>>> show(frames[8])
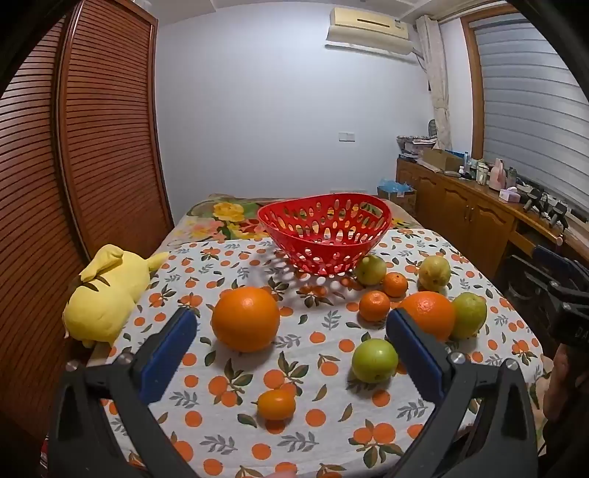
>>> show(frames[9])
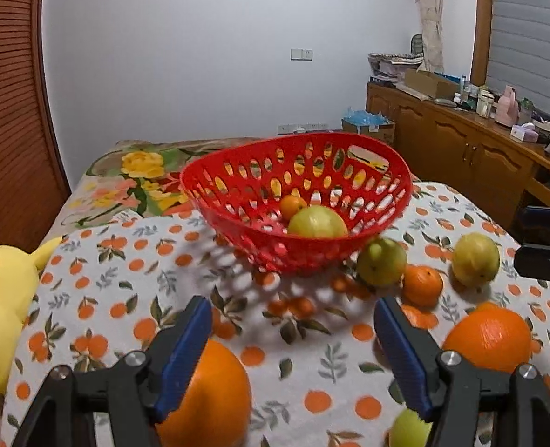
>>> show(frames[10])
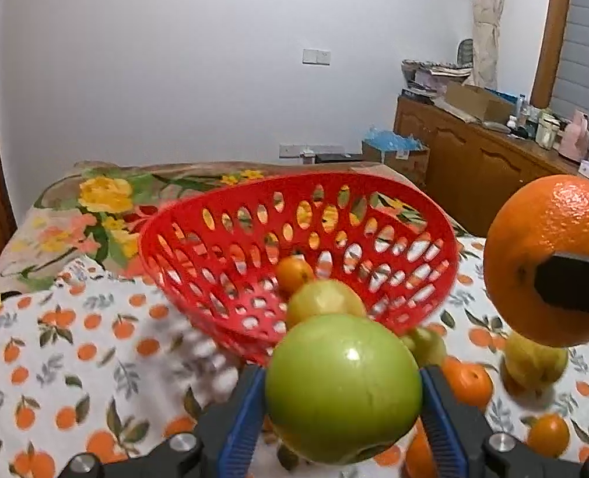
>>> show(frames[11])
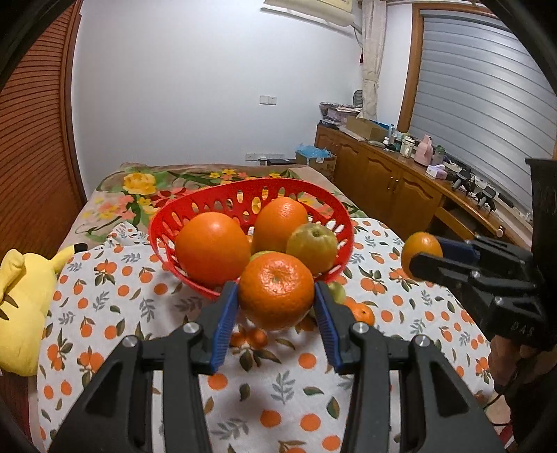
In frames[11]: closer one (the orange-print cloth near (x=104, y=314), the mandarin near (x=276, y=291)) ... mandarin
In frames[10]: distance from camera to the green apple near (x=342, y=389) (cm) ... 8.9
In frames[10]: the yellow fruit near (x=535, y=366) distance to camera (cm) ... 22.3
